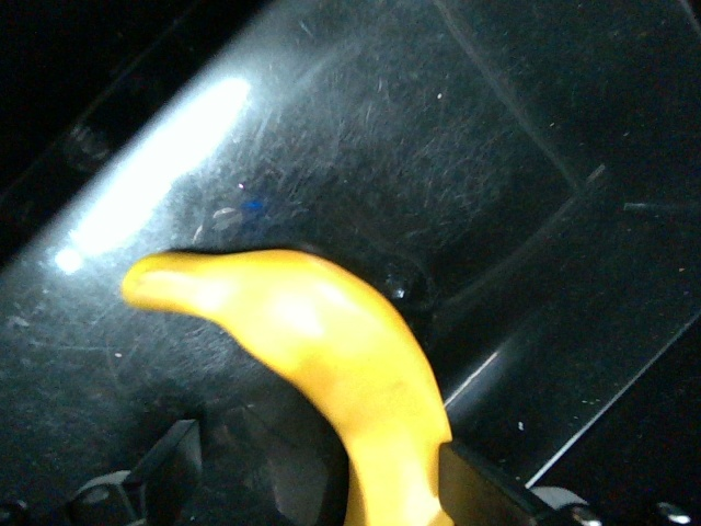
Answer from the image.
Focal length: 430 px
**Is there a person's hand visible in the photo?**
No, there is no hand in view.

**what's the real distance the yellow banana at (330, 351) to pixel (277, 433)
In centimeters, please. Leave out the unit.**
5.2

**How far off is pixel (242, 462) from whoever took this picture? In centimeters, please. Leave out the unit.**
15.6

**Say the depth of the yellow banana at (330, 351). In centimeters, please. Leave out the unit.**
12.6

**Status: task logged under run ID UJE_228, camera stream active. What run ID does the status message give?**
The run ID is UJE_228.

**depth from camera for pixel (206, 391)
In centimeters, please. Leave out the unit.**
14.8

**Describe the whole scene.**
A smooth yellow banana, which looks like a plastic one, lies against a dark, scuffed, shiny surface. Black gripper parts show along the bottom edge, and a bright patch of light reflects off the surface at the upper left.

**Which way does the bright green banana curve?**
The banana is actually yellow, not green, and it arches from the left over and down towards the bottom of the photo.

